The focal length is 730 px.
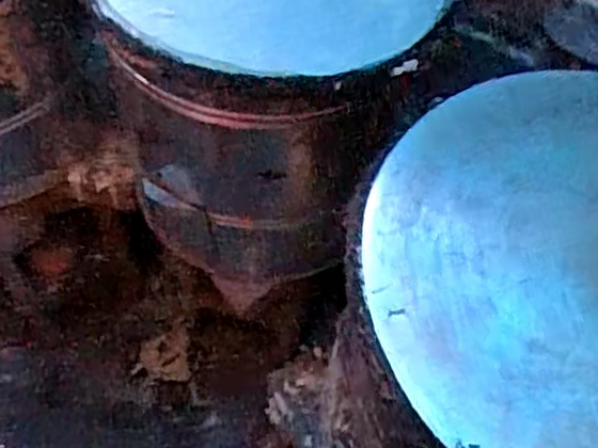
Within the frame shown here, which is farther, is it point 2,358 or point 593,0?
point 2,358

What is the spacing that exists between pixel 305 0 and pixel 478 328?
0.326 meters

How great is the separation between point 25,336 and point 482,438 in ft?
3.160

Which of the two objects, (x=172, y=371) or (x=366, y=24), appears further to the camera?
(x=172, y=371)

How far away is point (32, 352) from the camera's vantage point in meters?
1.255

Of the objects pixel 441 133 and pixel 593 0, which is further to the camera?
pixel 593 0

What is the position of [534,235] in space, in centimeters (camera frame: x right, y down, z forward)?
(17.3, 0.8, 53.6)

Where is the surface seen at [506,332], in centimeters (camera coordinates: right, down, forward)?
(14.1, 7.3, 49.9)

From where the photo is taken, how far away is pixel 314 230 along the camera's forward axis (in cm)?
86.0

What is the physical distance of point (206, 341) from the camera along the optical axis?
4.238ft

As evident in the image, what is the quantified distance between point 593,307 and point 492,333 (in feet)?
0.240

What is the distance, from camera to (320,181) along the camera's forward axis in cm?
78.3

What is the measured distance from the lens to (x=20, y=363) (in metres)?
1.250

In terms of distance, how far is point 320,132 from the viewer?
0.707 metres

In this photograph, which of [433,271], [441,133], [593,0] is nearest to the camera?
[433,271]

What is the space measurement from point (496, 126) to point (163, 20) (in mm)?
301

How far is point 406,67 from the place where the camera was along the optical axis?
64.3 centimetres

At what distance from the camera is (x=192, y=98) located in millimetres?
660

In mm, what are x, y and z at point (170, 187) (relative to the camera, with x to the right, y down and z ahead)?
(-147, -43, 828)

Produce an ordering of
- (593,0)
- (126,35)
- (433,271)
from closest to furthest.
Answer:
(433,271), (126,35), (593,0)

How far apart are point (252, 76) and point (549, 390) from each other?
34.1cm

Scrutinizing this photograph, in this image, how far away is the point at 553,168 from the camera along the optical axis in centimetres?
56.6

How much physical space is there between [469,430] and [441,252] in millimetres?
125
